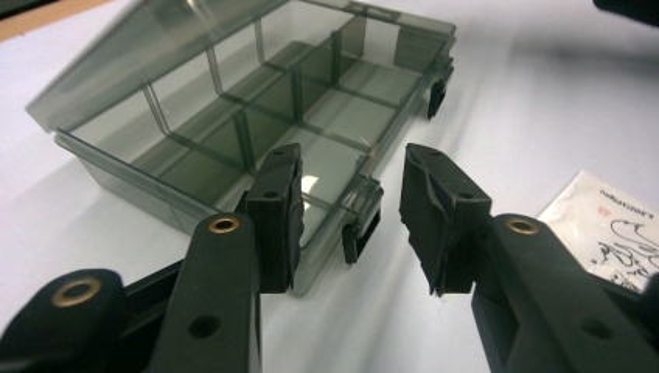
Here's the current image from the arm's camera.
Point (126, 330) is it farther from camera than point (509, 218)? Answer: no
Taking point (69, 235) as the closer one, how much farther is point (566, 89) (cm)? Just the number. Answer: 9.9
Is point (101, 260) at less than 7 cm from the camera? Answer: no
